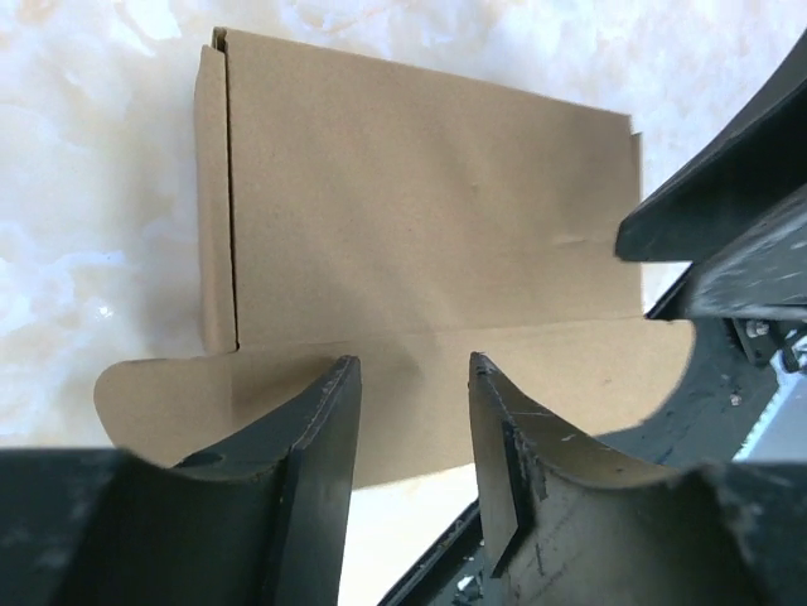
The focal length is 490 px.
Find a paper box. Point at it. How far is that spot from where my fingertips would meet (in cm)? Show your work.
Where the fingertips would meet: pixel (413, 367), depth ≈ 14.9 cm
Paper box: pixel (405, 217), depth ≈ 16.9 cm
Ahead = object depth − fingertip depth = 16.9 − 14.9 = 2.0 cm
Right of the fingertips ≈ -0.2 cm
Down from the fingertips ≈ -4.8 cm
Straight-line distance = √(ahead² + right² + down²) = √(2.0² + (-0.2)² + (-4.8)²) = 5.2 cm
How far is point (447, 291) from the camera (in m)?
0.176
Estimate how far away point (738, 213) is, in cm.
15.9
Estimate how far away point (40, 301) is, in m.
0.160
